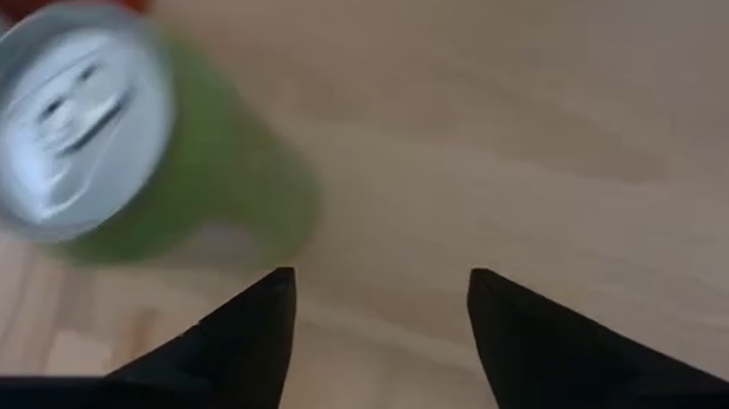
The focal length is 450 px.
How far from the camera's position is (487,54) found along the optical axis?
0.211 metres

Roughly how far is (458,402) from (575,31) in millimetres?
183

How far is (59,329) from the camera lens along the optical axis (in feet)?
0.842

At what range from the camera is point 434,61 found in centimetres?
21.4

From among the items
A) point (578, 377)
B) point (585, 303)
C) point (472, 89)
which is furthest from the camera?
point (472, 89)

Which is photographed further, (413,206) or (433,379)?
(433,379)

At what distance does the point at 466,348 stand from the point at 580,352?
12.7cm

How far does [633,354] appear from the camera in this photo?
0.067 m

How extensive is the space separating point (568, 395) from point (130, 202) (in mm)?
90

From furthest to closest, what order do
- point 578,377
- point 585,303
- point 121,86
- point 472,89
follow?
point 472,89 > point 585,303 > point 121,86 > point 578,377

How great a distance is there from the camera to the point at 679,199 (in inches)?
7.53

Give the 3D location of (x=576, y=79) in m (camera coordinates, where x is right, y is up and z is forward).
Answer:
(0.094, 0.055, 0.204)

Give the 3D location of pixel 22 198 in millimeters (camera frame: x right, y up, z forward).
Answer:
(-74, 1, 94)

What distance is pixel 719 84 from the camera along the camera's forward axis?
19.6 centimetres

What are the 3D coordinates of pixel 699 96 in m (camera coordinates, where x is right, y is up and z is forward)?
(0.142, 0.046, 0.196)

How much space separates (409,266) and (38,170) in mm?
142

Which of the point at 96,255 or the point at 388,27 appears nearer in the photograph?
the point at 96,255

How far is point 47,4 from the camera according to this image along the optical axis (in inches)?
7.50

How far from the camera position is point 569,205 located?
19.6 cm

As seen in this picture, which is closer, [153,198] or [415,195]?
[153,198]

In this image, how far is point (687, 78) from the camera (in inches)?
7.80

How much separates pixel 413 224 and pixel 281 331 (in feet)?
0.398
